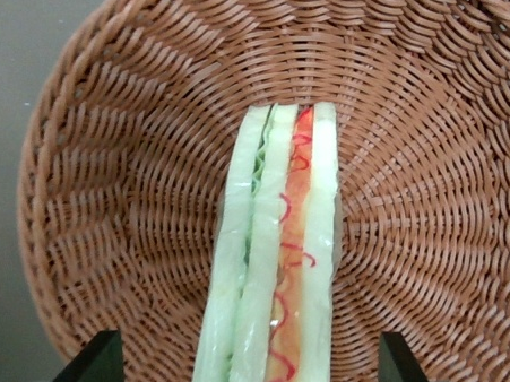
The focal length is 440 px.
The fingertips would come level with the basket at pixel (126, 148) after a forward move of 9.8 centimetres.
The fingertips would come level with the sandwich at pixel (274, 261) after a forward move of 2.0 centimetres.
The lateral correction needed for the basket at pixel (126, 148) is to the left.
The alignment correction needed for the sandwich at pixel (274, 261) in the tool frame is 0.7 centimetres right and 2.3 centimetres up.
